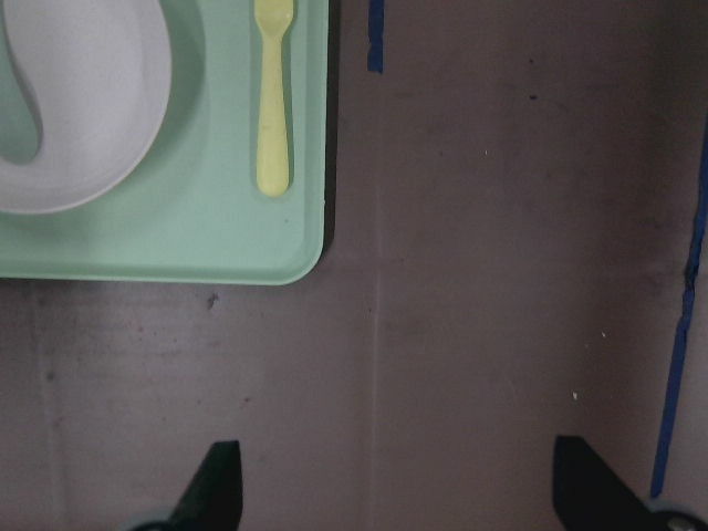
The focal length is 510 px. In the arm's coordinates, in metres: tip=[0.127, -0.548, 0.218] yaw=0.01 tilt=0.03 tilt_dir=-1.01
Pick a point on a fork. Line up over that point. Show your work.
Fork: pixel (277, 22)
Where the gripper would land: (369, 305)
Offset right in the image ~ -0.057 m
Offset up in the image ~ 0.194 m
Image right, in the arm's axes = (cos(yaw), sin(yaw)) = (cos(0.01), sin(0.01)) = (1.000, 0.010)
Image up, in the arm's axes = (-sin(yaw), cos(yaw)) = (-0.010, 1.000)
Move = offset right * image right + offset up * image up = -0.057 * (1.000, 0.010) + 0.194 * (-0.010, 1.000) = (-0.059, 0.193) m
New position = tip + move = (0.127, -0.548) + (-0.059, 0.193) = (0.068, -0.355) m
Length of the move = sqrt((-0.059)**2 + 0.193**2) = 0.202 m
Lined up to begin with (within 0.02 m)? 0.202 >= 0.02, so no
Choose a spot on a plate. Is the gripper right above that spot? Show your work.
Plate: pixel (90, 61)
Where the gripper would land: (369, 305)
Offset right in the image ~ -0.183 m
Offset up in the image ~ 0.174 m
Image right, in the arm's axes = (cos(yaw), sin(yaw)) = (cos(0.01), sin(0.01)) = (1.000, 0.010)
Image up, in the arm's axes = (-sin(yaw), cos(yaw)) = (-0.010, 1.000)
Move = offset right * image right + offset up * image up = -0.183 * (1.000, 0.010) + 0.174 * (-0.010, 1.000) = (-0.185, 0.172) m
New position = tip + move = (0.127, -0.548) + (-0.185, 0.172) = (-0.058, -0.376) m
Length of the move = sqrt((-0.185)**2 + 0.172**2) = 0.253 m
Lined up (within 0.02 m)? 0.253 >= 0.02, so no
